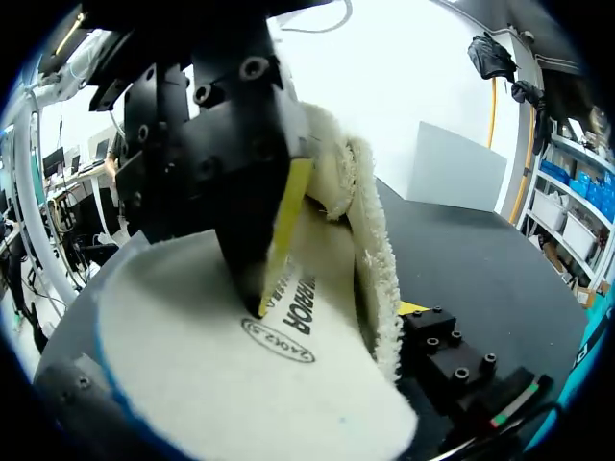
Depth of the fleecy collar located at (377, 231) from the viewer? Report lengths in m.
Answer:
0.084m
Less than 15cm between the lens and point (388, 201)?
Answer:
no
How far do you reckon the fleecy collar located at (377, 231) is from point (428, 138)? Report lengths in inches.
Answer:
11.4in
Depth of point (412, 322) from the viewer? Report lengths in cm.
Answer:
6.6cm
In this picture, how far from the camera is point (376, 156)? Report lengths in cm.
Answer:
44.5cm
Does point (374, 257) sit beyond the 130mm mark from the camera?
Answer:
no
